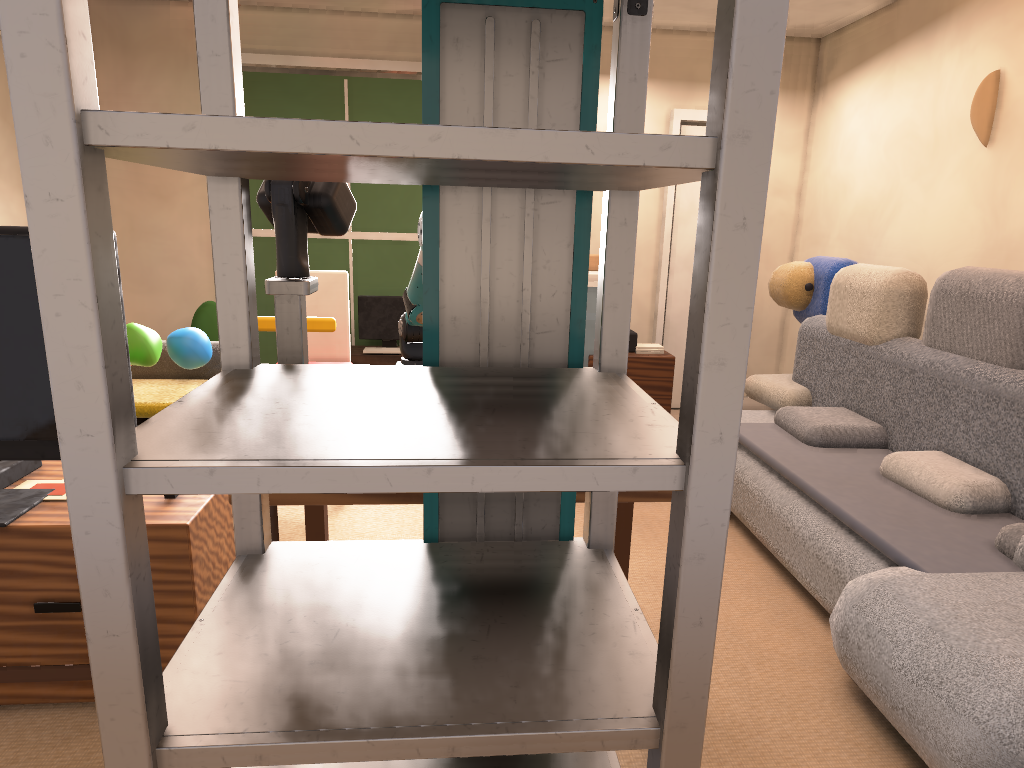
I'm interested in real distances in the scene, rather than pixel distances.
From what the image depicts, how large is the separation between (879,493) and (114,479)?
2.68 meters

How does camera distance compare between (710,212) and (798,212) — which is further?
(798,212)

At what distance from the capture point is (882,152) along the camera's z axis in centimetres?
389.9

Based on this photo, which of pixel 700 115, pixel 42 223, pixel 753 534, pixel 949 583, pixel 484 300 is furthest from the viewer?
pixel 700 115

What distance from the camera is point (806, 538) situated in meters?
2.47

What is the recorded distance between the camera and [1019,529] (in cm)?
206.2

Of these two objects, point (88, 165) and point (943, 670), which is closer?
point (88, 165)

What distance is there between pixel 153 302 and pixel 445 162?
4783 mm

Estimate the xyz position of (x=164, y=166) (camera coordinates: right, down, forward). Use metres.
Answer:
(-0.336, -0.211, 0.640)

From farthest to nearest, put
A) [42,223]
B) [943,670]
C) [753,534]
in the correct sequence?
[753,534]
[943,670]
[42,223]

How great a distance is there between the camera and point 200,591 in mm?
1873

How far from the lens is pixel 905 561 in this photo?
6.678 feet

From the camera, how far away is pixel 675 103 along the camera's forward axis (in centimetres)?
458.0

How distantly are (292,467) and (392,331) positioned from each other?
4.10m

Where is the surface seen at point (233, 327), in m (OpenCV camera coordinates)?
(-0.350, -0.071, 0.832)

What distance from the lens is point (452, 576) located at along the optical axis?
0.86 meters

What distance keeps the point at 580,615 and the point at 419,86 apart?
168.89 inches

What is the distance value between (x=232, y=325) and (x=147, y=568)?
360 mm

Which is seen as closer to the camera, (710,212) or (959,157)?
(710,212)

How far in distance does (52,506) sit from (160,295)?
3109mm

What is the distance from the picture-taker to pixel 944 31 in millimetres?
3413

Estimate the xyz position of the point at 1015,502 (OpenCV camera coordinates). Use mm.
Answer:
(1800, 424, 2364)

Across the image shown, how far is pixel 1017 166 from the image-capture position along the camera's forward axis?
2.97m
